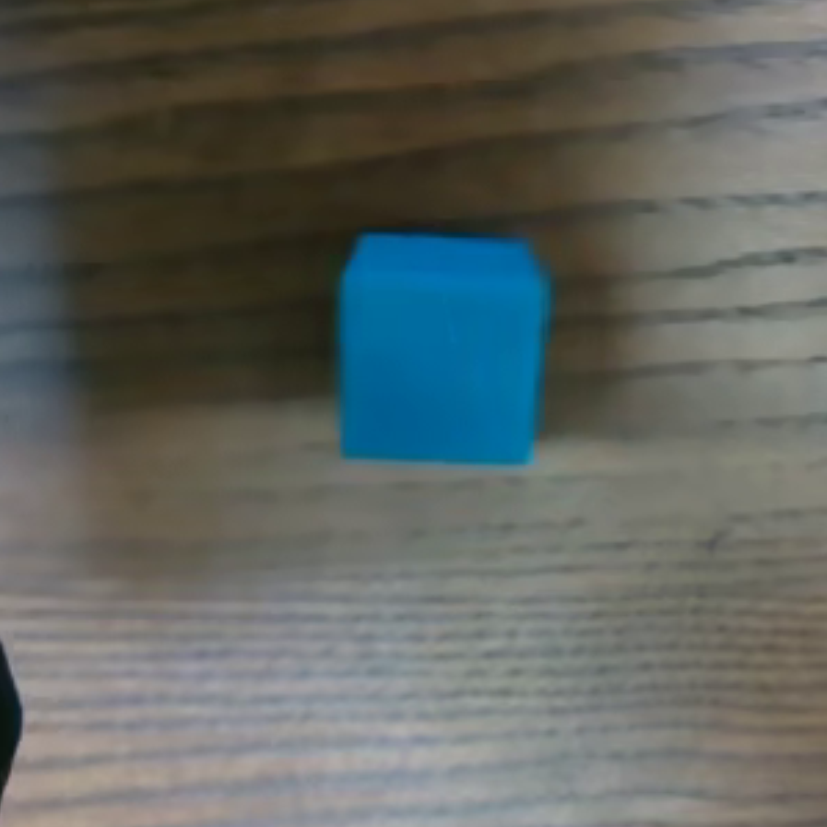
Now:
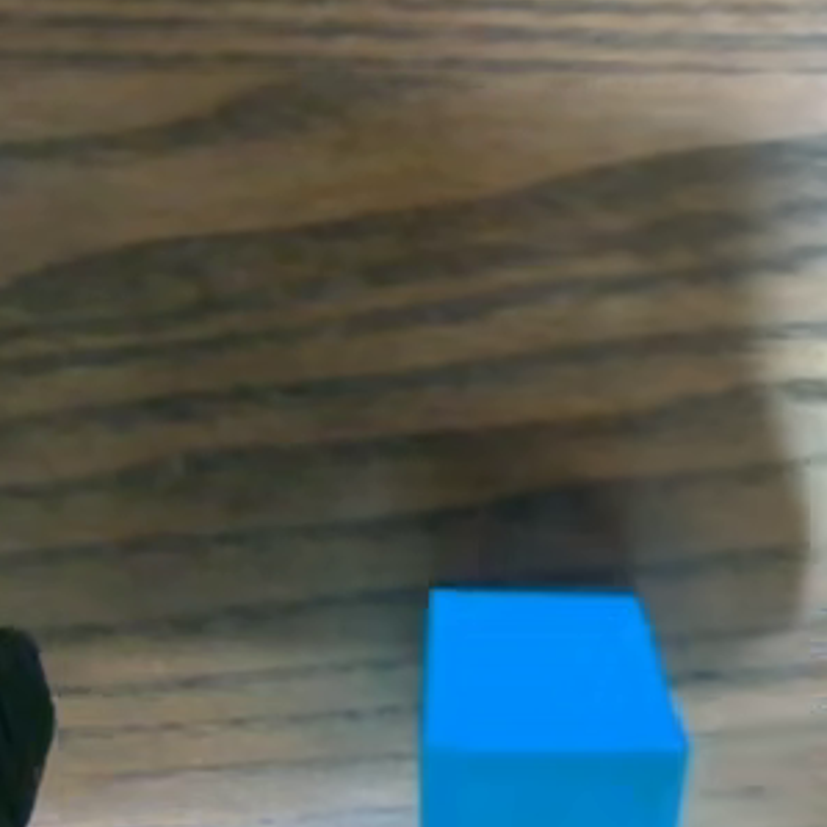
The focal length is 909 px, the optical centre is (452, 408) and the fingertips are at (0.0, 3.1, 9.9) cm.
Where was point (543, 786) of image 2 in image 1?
[435, 316]
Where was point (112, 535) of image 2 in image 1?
[108, 180]
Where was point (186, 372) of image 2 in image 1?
[171, 34]
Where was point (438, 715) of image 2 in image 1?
[356, 271]
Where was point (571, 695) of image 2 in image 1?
[459, 270]
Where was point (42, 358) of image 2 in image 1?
[60, 19]
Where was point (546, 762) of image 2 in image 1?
[436, 295]
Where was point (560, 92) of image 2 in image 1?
out of view
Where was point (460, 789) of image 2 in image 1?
[373, 319]
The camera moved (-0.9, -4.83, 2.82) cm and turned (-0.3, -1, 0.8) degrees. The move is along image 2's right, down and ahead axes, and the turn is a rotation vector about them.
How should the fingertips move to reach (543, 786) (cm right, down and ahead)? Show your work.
In image 1: (435, 316)
Lens distortion: small
Without the rotation = (435, 316) rotated by (0.3, 1, -0.8) degrees = (450, 311)
Disparity in y = 311 - 786 = -475 px
Pixels from centre = 311 - 408 = -97 px
Depth = (focal length × move down - pixels from centre × move ahead) / disparity = (909 × (-4.83) - (-97) × 2.82) / (-475) = (-4390.47 - (-273.54)) / (-475) = -4116.93 / (-475) = 8.7 cm
Right of the camera = (x - centre x) × depth / focal length = (543 - 452) × 8.7 / 909 = 0.9 cm
Down from the camera = (y - centre y) × depth / focal length = (786 - 408) × 8.7 / 909 = 3.6 cm
From the fingertips = (right, down, depth) - fingertips = (0.9, 3.6, 8.7) - (0.0, 3.1, 9.9) = (0.9, 0.5, -1.2) cm
Would closing now pinch that exact spot? yes
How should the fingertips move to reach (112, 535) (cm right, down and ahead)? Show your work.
In image 1: (108, 180)
Lens distortion: small
Without the rotation = (108, 180) rotated by (0.3, 1, -0.8) degrees = (122, 181)
Disparity in y = 181 - 535 = -354 px
Pixels from centre = 181 - 408 = -227 px
Depth = (focal length × move down - pixels from centre × move ahead) / disparity = (909 × (-4.83) - (-227) × 2.82) / (-354) = (-4390.47 - (-640.14)) / (-354) = -3750.33 / (-354) = 10.6 cm
Right of the camera = (x - centre x) × depth / focal length = (112 - 452) × 10.6 / 909 = -4.0 cm
Down from the camera = (y - centre y) × depth / focal length = (535 - 408) × 10.6 / 909 = 1.5 cm
From the fingertips = (right, down, depth) - fingertips = (-4.0, 1.5, 10.6) - (0.0, 3.1, 9.9) = (-4.0, -1.6, 0.7) cm
Would closing now pinch that exact spot? maybe
